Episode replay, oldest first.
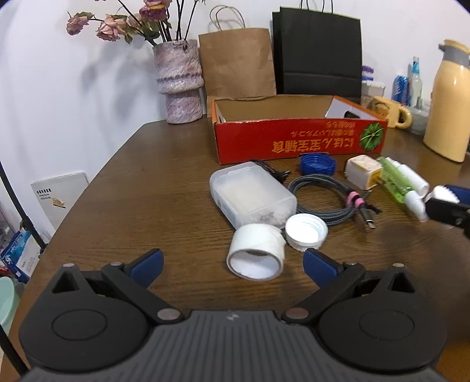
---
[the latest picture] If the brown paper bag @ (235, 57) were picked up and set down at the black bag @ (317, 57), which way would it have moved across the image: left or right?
right

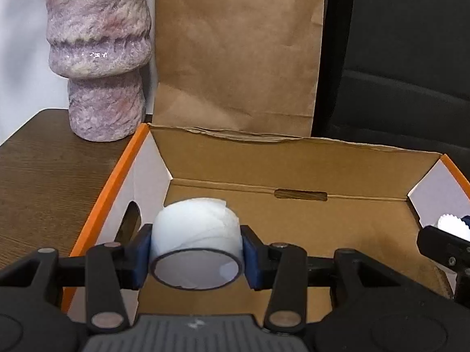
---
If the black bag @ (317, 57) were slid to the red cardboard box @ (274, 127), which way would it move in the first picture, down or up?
down

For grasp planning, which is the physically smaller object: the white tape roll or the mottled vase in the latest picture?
white tape roll

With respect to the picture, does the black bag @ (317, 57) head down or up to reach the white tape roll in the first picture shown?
down

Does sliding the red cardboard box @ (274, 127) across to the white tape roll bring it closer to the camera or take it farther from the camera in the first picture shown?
closer

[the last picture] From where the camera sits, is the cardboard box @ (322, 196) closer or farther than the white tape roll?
farther

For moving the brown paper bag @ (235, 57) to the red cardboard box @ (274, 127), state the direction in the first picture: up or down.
down

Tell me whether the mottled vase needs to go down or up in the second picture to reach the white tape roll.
down

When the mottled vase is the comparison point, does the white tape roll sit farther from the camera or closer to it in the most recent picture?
closer

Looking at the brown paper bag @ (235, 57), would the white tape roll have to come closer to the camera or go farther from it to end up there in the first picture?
farther

